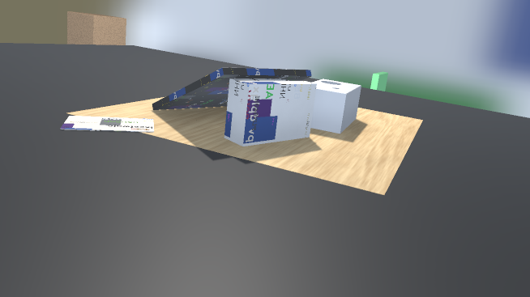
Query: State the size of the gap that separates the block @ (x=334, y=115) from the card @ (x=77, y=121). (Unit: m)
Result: ~0.178 m
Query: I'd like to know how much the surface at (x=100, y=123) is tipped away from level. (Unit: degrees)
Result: ~0°
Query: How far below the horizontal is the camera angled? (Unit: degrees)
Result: ~17°
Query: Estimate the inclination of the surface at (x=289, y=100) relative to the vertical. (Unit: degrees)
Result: ~0°
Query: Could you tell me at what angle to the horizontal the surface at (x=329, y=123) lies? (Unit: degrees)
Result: ~90°
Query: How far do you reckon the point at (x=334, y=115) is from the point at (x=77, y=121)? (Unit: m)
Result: ~0.293 m
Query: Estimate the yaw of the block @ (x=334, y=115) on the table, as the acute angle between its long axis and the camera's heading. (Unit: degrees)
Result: ~21°
